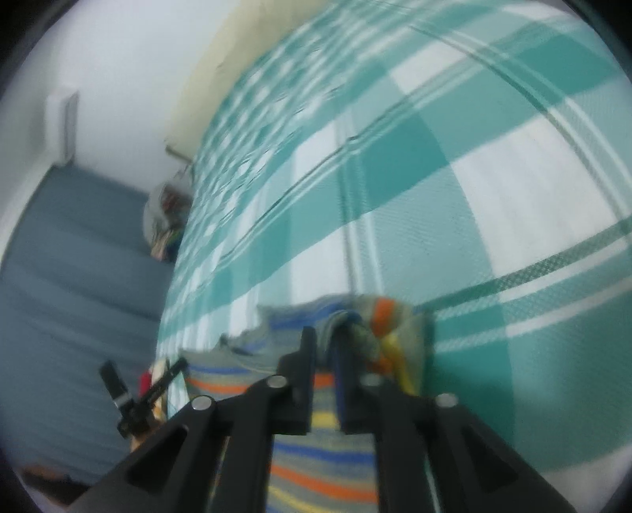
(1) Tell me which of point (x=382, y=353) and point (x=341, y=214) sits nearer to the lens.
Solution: point (x=382, y=353)
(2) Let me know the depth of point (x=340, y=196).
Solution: 199 mm
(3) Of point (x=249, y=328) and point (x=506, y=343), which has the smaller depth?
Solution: point (x=506, y=343)
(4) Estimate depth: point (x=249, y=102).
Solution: 948 mm
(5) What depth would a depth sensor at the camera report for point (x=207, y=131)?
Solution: 1260 mm
